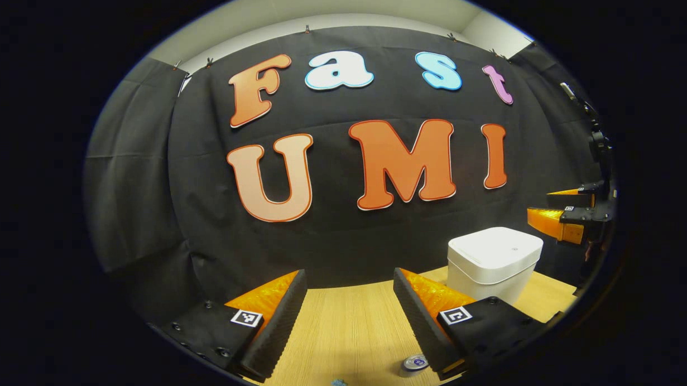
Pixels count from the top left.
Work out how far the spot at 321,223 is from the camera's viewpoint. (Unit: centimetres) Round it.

The spot at 321,223 sits about 58cm away.

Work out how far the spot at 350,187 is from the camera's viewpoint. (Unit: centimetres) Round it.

The spot at 350,187 sits about 55cm away.

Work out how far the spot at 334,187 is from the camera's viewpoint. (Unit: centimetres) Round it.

The spot at 334,187 sits about 56cm away.

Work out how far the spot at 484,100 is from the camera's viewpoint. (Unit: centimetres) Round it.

The spot at 484,100 sits about 44cm away.

